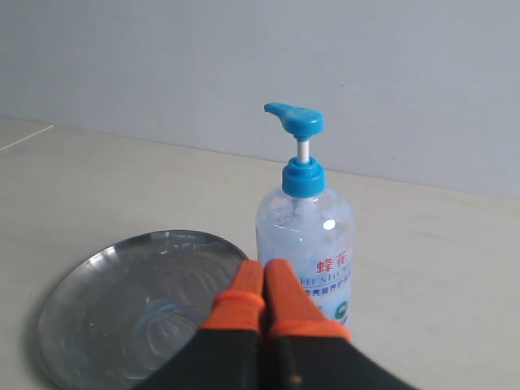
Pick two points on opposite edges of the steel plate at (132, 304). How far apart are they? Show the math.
True span ≈ 25.8 cm
Edge pixels: (47, 375), (215, 236)
Span in pixels = √((215 - 47)² + (375 - 236)²) = 218 px
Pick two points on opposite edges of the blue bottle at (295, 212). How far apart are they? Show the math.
True span ≈ 8.4 cm
Edge pixels: (258, 210), (352, 216)
Span in pixels = √((352 - 258)² + (216 - 210)²) = 94 px
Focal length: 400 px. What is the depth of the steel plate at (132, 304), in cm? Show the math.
Distance = focal length · true span / span in pixels = 400 · 25.8 / 218 = 47.3 cm
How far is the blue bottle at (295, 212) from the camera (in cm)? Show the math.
Distance = focal length · true span / span in pixels = 400 · 8.4 / 94 = 35.7 cm
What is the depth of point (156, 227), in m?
0.636
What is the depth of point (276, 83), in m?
0.717
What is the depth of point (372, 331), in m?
0.446
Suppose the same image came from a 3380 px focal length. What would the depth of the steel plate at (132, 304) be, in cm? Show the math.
Distance = focal length · true span / span in pixels = 3380 · 25.8 / 218 = 400.0 cm
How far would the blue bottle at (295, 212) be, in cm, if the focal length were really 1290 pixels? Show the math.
Distance = focal length · true span / span in pixels = 1290 · 8.4 / 94 = 115.3 cm
